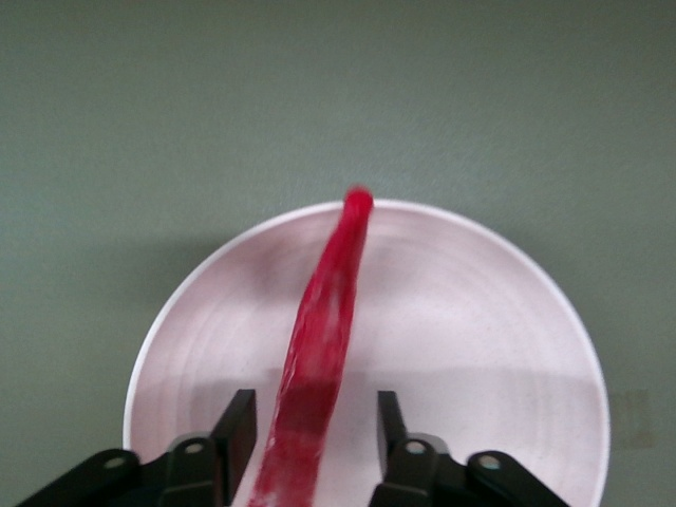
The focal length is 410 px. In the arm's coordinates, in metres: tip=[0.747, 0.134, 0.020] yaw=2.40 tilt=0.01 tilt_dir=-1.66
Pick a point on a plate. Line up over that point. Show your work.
Plate: pixel (476, 317)
Where the gripper would land: (316, 408)
Offset right in the picture ≈ 0.070 m
Offset up in the picture ≈ 0.033 m
Picture right, in the arm's axes = (cos(yaw), sin(yaw)) = (cos(2.40), sin(2.40)) = (-0.737, 0.675)
Picture up, in the arm's axes = (-sin(yaw), cos(yaw)) = (-0.675, -0.737)
Move = offset right × picture right + offset up × picture up = 0.070 × (-0.737, 0.675) + 0.033 × (-0.675, -0.737) = (-0.074, 0.023) m
Target = tip + move = (0.747, 0.134) + (-0.074, 0.023) = (0.673, 0.157) m
Distance to move = √((-0.074)² + 0.023²) = 0.077 m
Lined up to begin with (within 0.02 m)? 0.077 ≥ 0.02, so no
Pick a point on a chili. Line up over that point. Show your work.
Chili: pixel (329, 317)
Where the gripper would land: (316, 408)
Offset right in the picture ≈ 0.005 m
Offset up in the picture ≈ 0.037 m
Picture right, in the arm's axes = (cos(yaw), sin(yaw)) = (cos(2.40), sin(2.40)) = (-0.737, 0.675)
Picture up, in the arm's axes = (-sin(yaw), cos(yaw)) = (-0.675, -0.737)
Move = offset right × picture right + offset up × picture up = 0.005 × (-0.737, 0.675) + 0.037 × (-0.675, -0.737) = (-0.029, -0.024) m
Target = tip + move = (0.747, 0.134) + (-0.029, -0.024) = (0.718, 0.110) m
Distance to move = √((-0.029)² + (-0.024)²) = 0.038 m
Lined up to begin with (within 0.02 m)? 0.038 ≥ 0.02, so no
